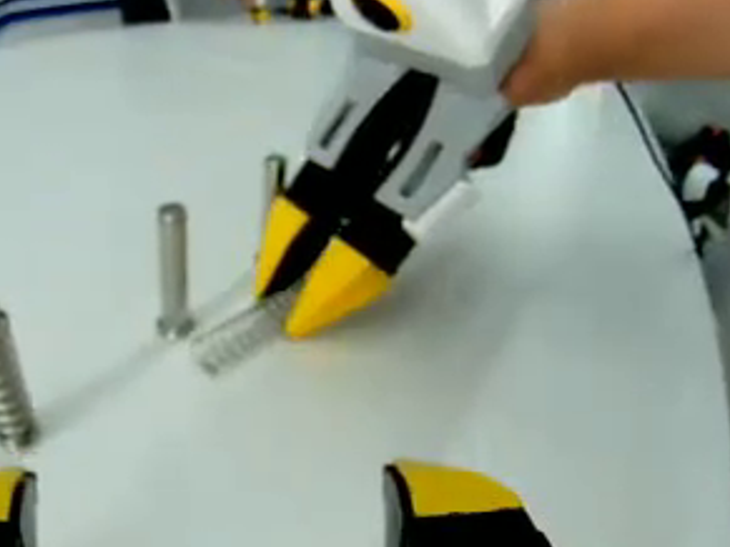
estimated 3D distance, pixel (465, 217) to pixel (189, 43) (inches) ... 30
distance camera to pixel (362, 264) (inches) ... 8
distance camera to pixel (610, 191) (inches) ... 18
closer to viewer pixel (540, 144) vs pixel (189, 43) ... pixel (540, 144)
est. distance pixel (485, 121) to pixel (11, 201) (inches) ... 12
